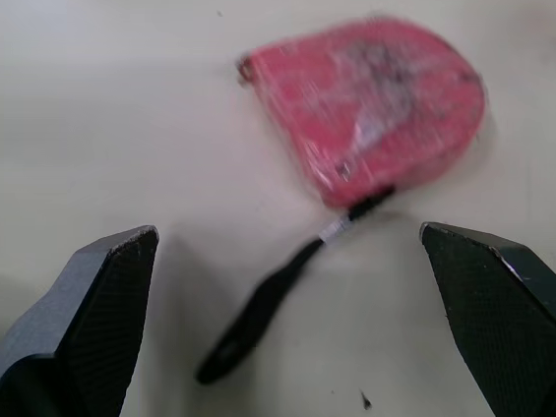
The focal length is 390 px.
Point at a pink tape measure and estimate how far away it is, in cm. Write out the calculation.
Position in the image: (374, 107)
Endpoints: (281, 135), (475, 71)
Span in pixels = sqrt((475 - 281)^2 + (135 - 71)^2) = 204 px
Physical span ≈ 5.7 cm
Depth = focal length * physical span / span in pixels = 390 * 5.7 / 204 = 10.9 cm
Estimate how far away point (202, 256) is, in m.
0.103
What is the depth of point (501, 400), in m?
0.069
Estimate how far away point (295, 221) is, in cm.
10.6
